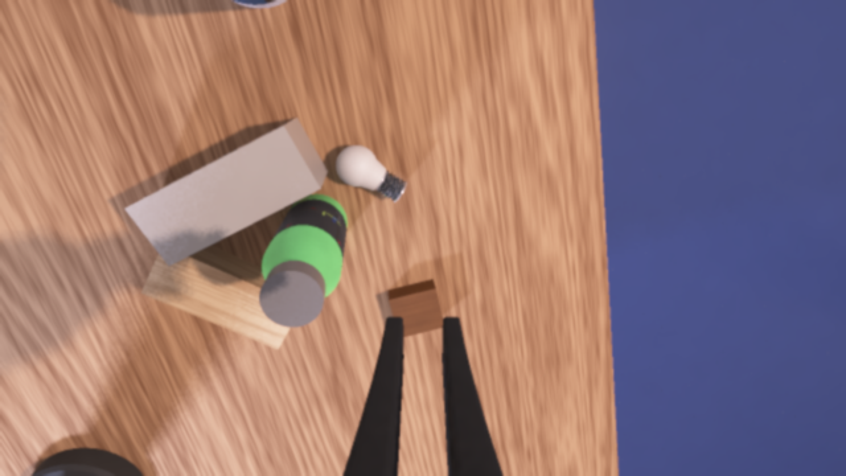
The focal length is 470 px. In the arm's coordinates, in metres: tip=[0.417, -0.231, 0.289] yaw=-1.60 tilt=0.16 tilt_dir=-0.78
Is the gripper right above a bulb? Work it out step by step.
Bulb: at (368, 172)
Where the gripper would land: (390, 181)
Error right in the picture ≈ -0.014 m
Error up in the picture ≈ 0.009 m
Picture right, in the arm's axes = (cos(yaw), sin(yaw)) = (cos(-1.60), sin(-1.60)) = (-0.029, -1.000)
Picture up, in the arm's axes = (-sin(yaw), cos(yaw)) = (1.000, -0.029)
Move = error right × picture right + error up × picture up = -0.014 × (-0.029, -1.000) + 0.009 × (1.000, -0.029) = (0.009, 0.014) m
New position = tip + move = (0.417, -0.231) + (0.009, 0.014) = (0.426, -0.217) m
Distance to move = √(0.009² + 0.014²) = 0.017 m
Lined up (within 0.02 m)? 0.017 < 0.02, so yes
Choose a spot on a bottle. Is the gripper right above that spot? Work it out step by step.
Bottle: at (303, 261)
Where the gripper would land: (390, 181)
Error right in the picture ≈ -0.047 m
Error up in the picture ≈ -0.019 m
Picture right, in the arm's axes = (cos(yaw), sin(yaw)) = (cos(-1.60), sin(-1.60)) = (-0.029, -1.000)
Picture up, in the arm's axes = (-sin(yaw), cos(yaw)) = (1.000, -0.029)
Move = error right × picture right + error up × picture up = -0.047 × (-0.029, -1.000) + (-0.019) × (1.000, -0.029) = (-0.018, 0.048) m
New position = tip + move = (0.417, -0.231) + (-0.018, 0.048) = (0.399, -0.183) m
Distance to move = √((-0.018)² + 0.048²) = 0.051 m
Lined up (within 0.02 m)? 0.051 ≥ 0.02, so no
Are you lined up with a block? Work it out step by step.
Block: at (230, 192)
Where the gripper would land: (390, 181)
Error right in the picture ≈ -0.094 m
Error up in the picture ≈ 0.003 m
Picture right, in the arm's axes = (cos(yaw), sin(yaw)) = (cos(-1.60), sin(-1.60)) = (-0.029, -1.000)
Picture up, in the arm's axes = (-sin(yaw), cos(yaw)) = (1.000, -0.029)
Move = error right × picture right + error up × picture up = -0.094 × (-0.029, -1.000) + 0.003 × (1.000, -0.029) = (0.006, 0.094) m
New position = tip + move = (0.417, -0.231) + (0.006, 0.094) = (0.423, -0.137) m
Distance to move = √(0.006² + 0.094²) = 0.094 m
Lined up (within 0.02 m)? 0.094 ≥ 0.02, so no
